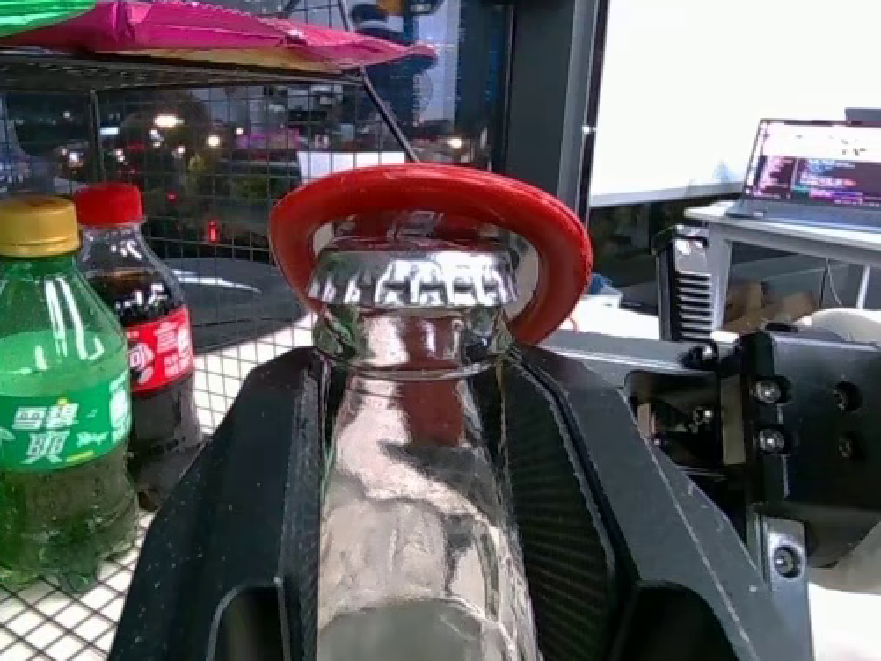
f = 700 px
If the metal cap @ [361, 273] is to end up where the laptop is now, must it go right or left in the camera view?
right
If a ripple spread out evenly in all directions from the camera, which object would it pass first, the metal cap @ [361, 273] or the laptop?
the metal cap
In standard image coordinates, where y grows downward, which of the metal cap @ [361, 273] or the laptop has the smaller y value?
the laptop
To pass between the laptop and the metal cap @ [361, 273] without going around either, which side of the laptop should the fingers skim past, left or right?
left
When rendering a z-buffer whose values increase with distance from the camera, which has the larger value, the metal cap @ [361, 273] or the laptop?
the laptop
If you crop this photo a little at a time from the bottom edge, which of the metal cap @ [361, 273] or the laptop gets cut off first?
the metal cap
